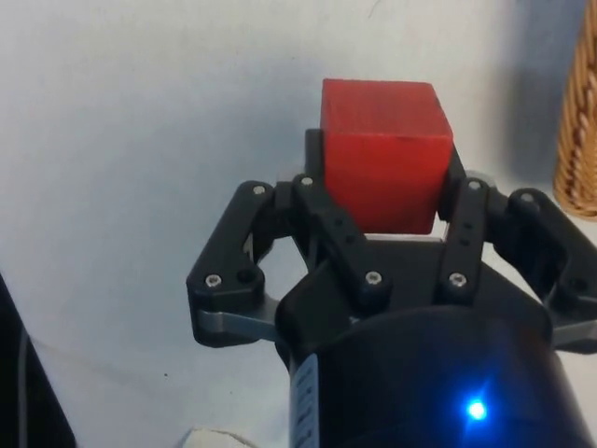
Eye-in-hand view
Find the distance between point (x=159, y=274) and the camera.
Approximately 47.7 cm.
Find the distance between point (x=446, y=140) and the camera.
Approximately 18.8 cm.
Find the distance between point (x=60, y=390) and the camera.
Approximately 58.1 cm.
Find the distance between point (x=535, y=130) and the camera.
Approximately 38.0 cm.
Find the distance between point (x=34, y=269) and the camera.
Approximately 47.9 cm.
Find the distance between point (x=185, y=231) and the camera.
Approximately 44.7 cm.
